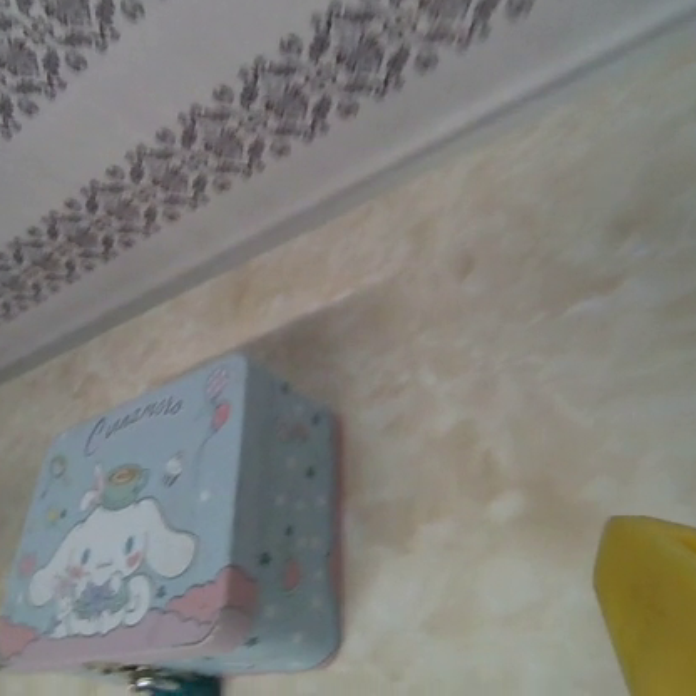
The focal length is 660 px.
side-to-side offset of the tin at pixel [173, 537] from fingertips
0.050 m to the left
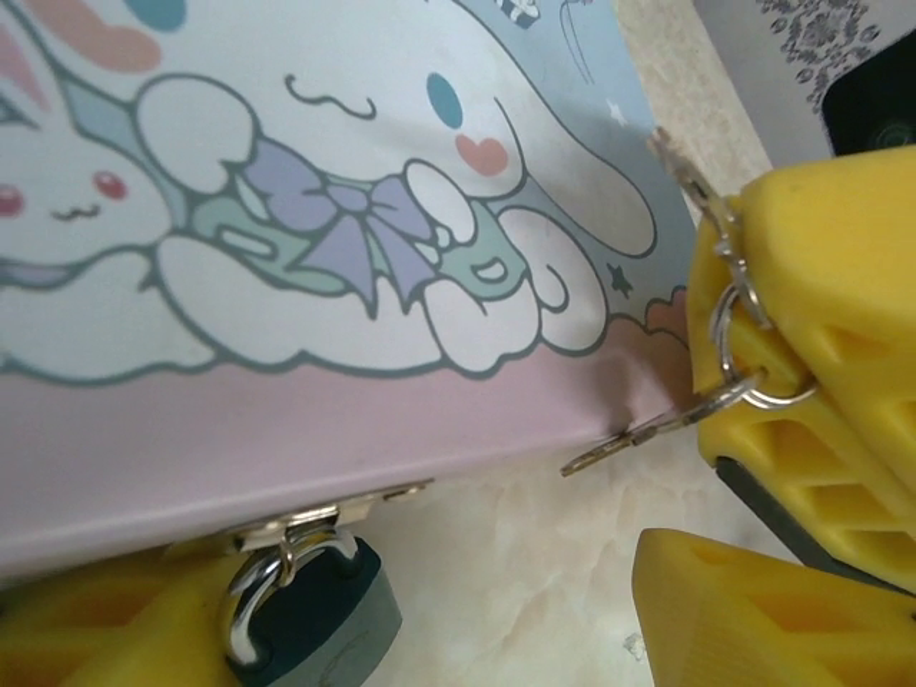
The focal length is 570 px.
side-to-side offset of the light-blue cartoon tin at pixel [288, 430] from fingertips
0.013 m to the left
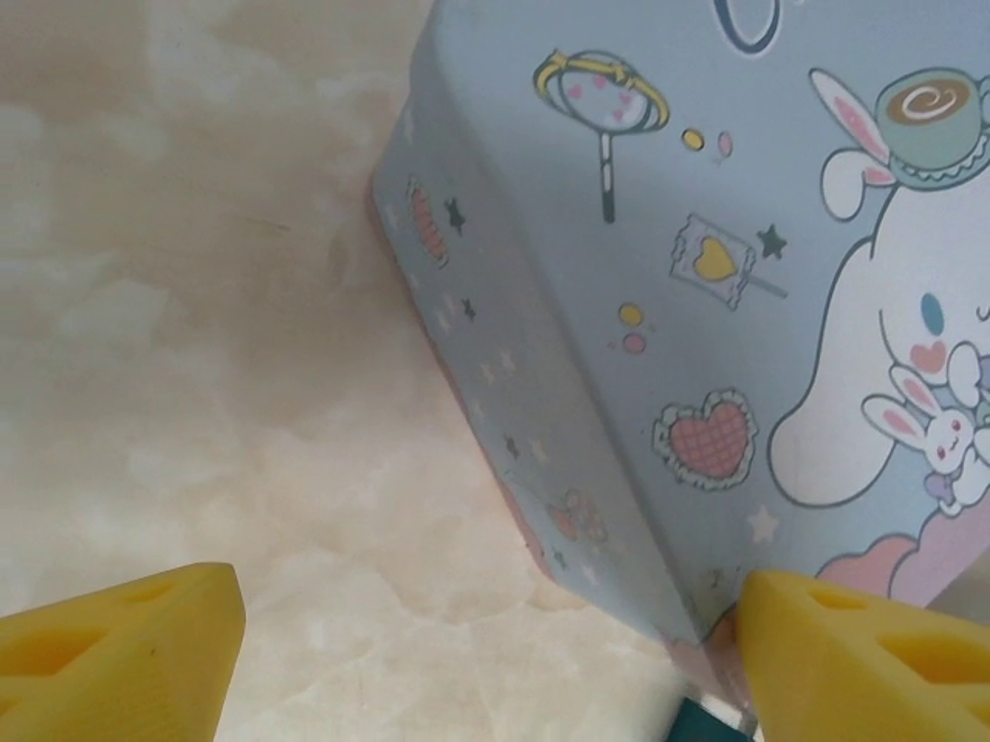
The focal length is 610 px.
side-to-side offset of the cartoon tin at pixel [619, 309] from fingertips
0.019 m to the right
